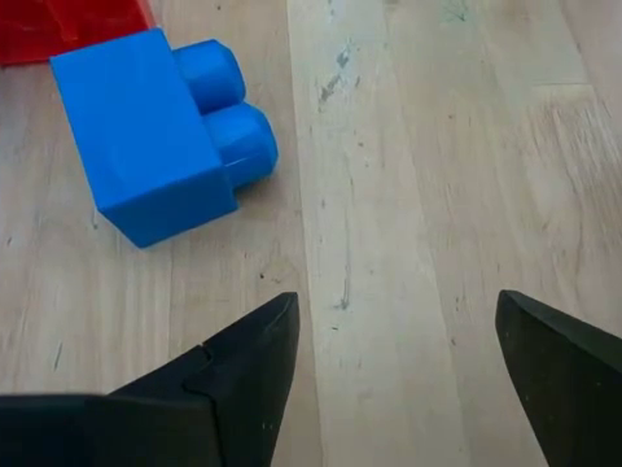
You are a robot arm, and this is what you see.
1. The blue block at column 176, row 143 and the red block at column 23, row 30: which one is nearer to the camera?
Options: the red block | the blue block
the blue block
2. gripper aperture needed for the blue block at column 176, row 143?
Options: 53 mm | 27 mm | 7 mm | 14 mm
53 mm
